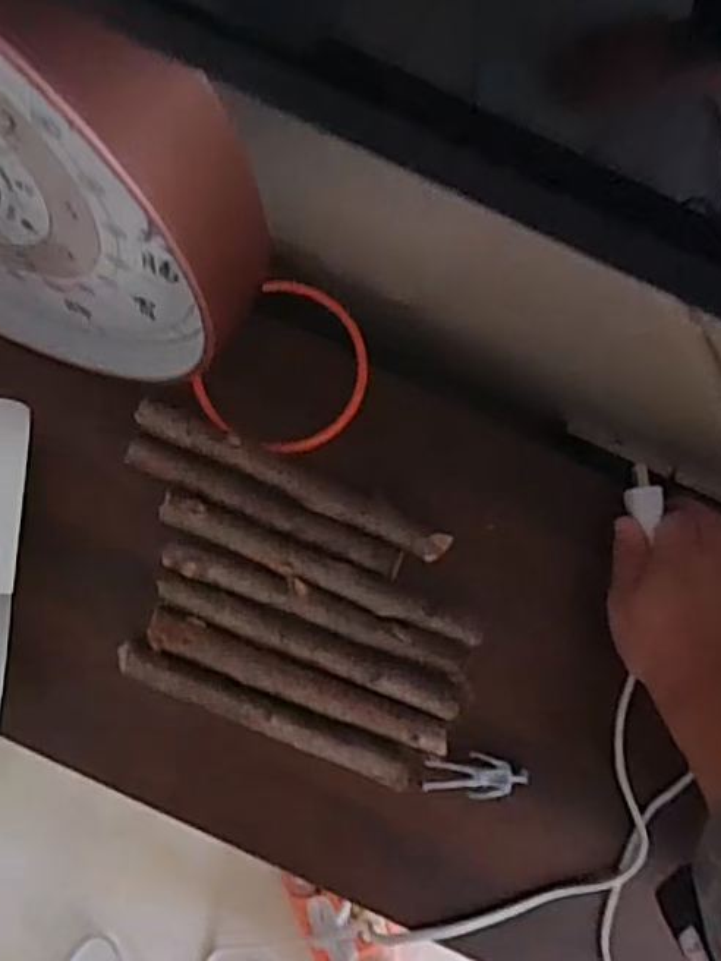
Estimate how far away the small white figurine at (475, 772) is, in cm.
48.5
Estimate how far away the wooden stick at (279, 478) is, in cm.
48.9
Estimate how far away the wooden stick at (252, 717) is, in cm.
47.8
